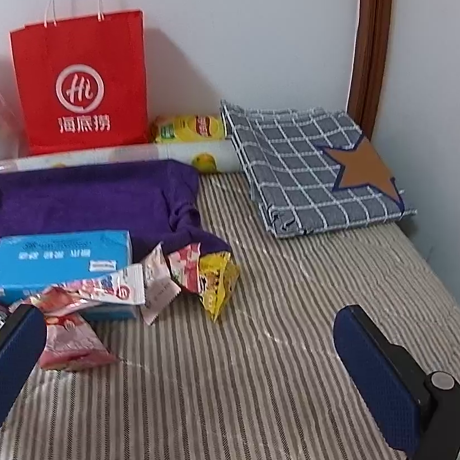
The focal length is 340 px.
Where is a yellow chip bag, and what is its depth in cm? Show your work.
Pixel: (219, 274)
Endpoints: (219, 252), (219, 315)
Size in pixels = 315 − 252 = 63 px
Real size ≈ 6.3 cm
Depth = focal length × real size ÷ size in pixels = 340 × 6.3 ÷ 63 = 34.0 cm
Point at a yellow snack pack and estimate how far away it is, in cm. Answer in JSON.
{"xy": [166, 127], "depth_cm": 64.0}
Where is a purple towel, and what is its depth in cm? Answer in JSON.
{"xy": [147, 200], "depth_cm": 51.3}
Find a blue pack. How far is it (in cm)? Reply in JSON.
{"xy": [27, 264], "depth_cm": 31.7}
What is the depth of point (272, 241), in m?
0.445
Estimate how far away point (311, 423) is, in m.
0.239
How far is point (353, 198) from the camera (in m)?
0.477
